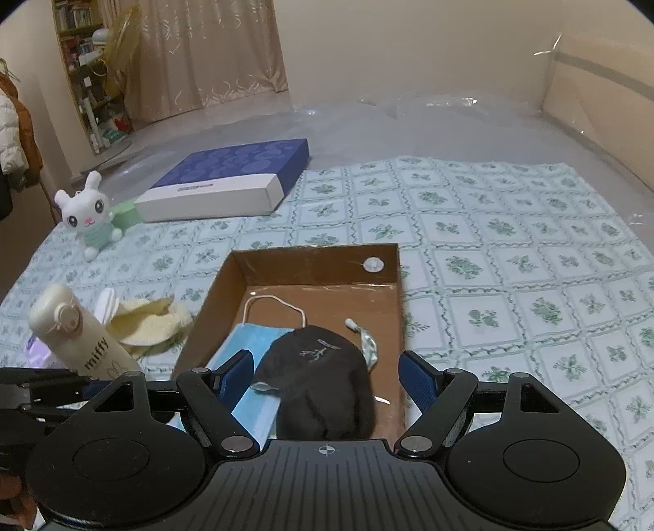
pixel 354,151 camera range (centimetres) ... 72.5
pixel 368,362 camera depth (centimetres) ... 30.9
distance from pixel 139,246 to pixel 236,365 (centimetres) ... 58.6
